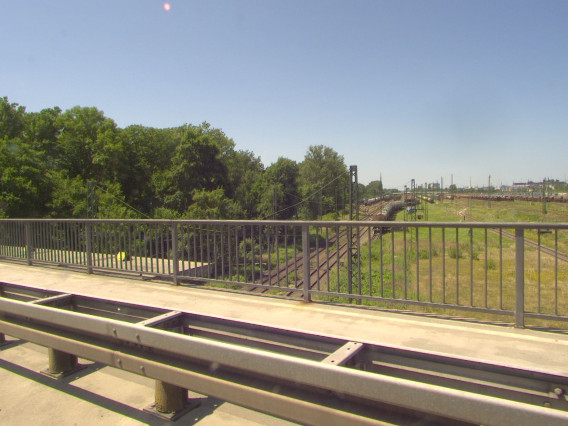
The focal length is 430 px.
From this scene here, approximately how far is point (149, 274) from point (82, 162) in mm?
71456

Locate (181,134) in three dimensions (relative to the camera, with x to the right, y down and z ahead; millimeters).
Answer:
(-17676, -13135, 73679)

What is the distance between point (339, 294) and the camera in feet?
133

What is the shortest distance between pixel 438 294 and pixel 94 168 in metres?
55.5

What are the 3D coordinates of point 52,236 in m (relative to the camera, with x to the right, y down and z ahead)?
(-4.76, 0.48, 8.72)

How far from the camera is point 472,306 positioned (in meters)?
36.7

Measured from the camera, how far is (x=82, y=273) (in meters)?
8.04

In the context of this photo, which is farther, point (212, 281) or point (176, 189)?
point (176, 189)

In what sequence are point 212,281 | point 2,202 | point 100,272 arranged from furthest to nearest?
point 2,202, point 100,272, point 212,281

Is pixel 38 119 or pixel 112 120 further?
pixel 112 120

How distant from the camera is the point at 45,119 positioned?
62.5 metres

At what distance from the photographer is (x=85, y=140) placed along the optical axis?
6665 cm

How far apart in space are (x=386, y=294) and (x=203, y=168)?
47101 millimetres

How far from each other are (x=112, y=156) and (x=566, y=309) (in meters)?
62.2

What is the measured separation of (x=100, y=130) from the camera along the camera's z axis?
61.9m

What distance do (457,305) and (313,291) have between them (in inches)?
500

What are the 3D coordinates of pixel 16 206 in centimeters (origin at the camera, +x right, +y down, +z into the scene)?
(-2624, -65, 4161)

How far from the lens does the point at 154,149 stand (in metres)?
74.4

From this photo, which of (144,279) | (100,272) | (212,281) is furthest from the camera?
(100,272)

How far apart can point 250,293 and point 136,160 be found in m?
41.6

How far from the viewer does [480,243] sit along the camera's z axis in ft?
256

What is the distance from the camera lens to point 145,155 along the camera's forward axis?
73.2m
